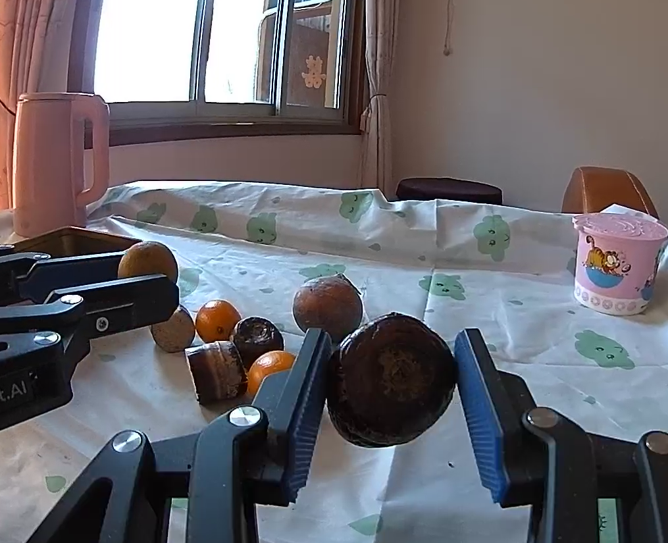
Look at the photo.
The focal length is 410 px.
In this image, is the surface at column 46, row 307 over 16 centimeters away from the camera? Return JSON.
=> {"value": false}
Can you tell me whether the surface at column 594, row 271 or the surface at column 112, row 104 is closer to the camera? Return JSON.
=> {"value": "surface at column 594, row 271"}
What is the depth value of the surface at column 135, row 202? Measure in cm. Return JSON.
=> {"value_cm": 57.3}
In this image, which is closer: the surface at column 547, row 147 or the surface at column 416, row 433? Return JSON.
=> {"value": "surface at column 416, row 433"}
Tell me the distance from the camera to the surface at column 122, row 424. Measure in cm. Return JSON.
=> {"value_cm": 19.4}
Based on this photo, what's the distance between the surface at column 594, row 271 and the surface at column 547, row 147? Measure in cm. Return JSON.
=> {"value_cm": 218.4}
